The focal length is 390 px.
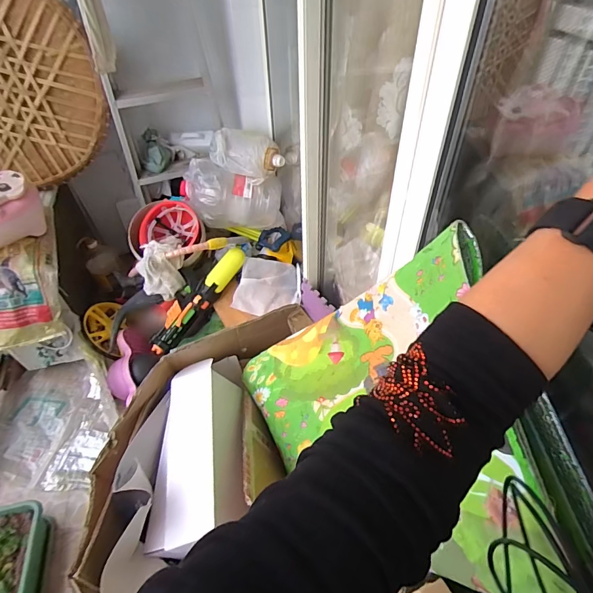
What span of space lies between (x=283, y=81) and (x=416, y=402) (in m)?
1.560

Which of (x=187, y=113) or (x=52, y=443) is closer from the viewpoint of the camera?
(x=52, y=443)

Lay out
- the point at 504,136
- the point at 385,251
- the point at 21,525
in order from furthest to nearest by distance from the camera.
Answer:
the point at 21,525, the point at 385,251, the point at 504,136

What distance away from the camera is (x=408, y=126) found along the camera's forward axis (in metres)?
0.698

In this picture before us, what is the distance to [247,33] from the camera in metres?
1.443

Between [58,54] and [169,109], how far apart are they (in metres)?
0.411

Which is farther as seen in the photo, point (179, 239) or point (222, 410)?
point (179, 239)

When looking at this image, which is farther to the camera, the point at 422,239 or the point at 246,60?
the point at 246,60

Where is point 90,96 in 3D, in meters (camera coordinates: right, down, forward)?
(-0.824, -0.803, 1.570)

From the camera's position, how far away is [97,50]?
127.9 centimetres

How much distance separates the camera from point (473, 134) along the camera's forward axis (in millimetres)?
623

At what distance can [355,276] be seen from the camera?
4.079 ft

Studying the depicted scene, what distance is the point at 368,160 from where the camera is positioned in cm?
164.7

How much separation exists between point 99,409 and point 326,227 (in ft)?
3.588

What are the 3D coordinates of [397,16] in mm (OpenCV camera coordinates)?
(186, -516, 721)

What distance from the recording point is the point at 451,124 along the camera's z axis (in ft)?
1.652

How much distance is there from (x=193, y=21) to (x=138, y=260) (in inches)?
36.03

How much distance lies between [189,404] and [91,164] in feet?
4.140

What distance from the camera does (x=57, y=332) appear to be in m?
1.382

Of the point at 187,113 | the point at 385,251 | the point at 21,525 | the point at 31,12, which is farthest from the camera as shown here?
the point at 187,113

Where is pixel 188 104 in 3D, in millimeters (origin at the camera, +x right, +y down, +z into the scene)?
(-454, -808, 1649)

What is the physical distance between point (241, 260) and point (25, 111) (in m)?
0.965

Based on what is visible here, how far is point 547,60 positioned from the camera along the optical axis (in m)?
0.550
